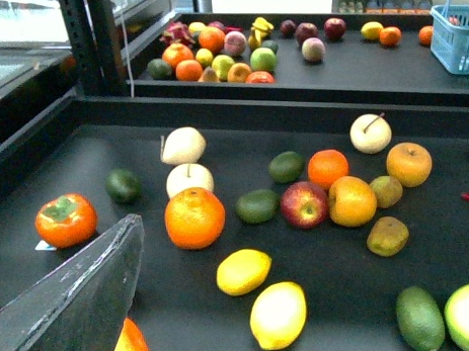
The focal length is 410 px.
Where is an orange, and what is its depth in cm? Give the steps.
Position in the image: (193, 215)
Edge pixels: (194, 187), (194, 249)
Apparent size = 249 − 187 = 62 px
Physical size ≈ 9.8 cm
Depth = focal length × physical size / apparent size = 410 × 9.8 / 62 = 64.8 cm
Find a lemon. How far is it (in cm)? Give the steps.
Position in the image: (279, 312)
Edge pixels: (250, 316), (306, 316)
Apparent size = 306 − 250 = 56 px
Physical size ≈ 7.2 cm
Depth = focal length × physical size / apparent size = 410 × 7.2 / 56 = 52.7 cm
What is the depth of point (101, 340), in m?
0.083
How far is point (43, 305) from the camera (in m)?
0.069
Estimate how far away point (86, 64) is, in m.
0.974
